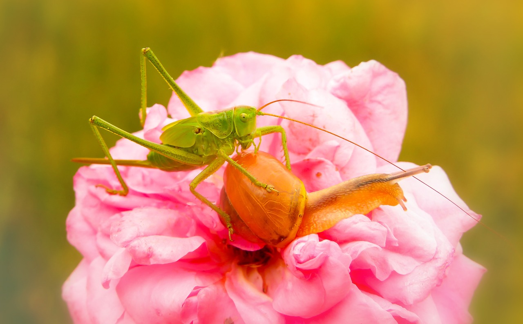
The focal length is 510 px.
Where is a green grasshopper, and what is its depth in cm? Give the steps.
Location: (192, 140)
Endpoints: (94, 135), (286, 143)
Size in the image = sqrt((286 - 94)**2 + (143 - 135)**2) = 192 px
True size ~ 3.8 cm
Depth = focal length * true size / size in the image = 510 * 3.8 / 192 = 10.1 cm
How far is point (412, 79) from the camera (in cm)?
13.1
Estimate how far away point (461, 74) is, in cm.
12.8
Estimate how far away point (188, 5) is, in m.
0.134
